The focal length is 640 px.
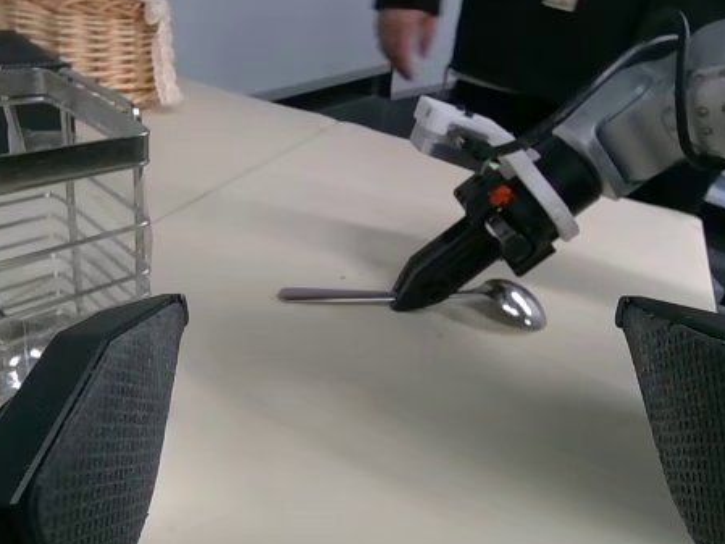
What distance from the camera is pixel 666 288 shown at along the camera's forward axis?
0.480m

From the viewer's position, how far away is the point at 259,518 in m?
0.245

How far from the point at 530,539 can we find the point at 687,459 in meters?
0.193

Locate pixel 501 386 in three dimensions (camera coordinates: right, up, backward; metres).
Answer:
(0.073, -0.061, -0.342)

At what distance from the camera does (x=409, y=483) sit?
27.3 centimetres

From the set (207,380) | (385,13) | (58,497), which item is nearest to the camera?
(58,497)

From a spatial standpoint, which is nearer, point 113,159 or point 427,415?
point 113,159

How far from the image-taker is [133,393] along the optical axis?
0.078m

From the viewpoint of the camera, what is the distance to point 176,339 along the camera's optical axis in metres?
0.098

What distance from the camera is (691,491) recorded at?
84 millimetres

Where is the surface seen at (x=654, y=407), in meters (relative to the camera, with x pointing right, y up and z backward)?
(0.042, -0.020, -0.094)

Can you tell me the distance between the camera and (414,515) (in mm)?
258

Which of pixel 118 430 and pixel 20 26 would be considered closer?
pixel 118 430

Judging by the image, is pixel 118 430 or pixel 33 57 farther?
pixel 33 57

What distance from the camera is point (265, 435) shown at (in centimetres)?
28.5

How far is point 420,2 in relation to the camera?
0.786 m

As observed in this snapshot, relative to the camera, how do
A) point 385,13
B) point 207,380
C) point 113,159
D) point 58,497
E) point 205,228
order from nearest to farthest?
1. point 58,497
2. point 113,159
3. point 207,380
4. point 205,228
5. point 385,13

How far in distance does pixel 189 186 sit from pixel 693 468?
0.466m

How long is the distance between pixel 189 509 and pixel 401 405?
0.114 meters

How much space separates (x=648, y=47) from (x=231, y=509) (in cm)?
31.3

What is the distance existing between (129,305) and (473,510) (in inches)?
8.40

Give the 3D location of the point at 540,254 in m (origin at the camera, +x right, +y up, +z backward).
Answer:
(0.099, 0.010, -0.362)

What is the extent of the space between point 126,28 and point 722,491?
624 mm
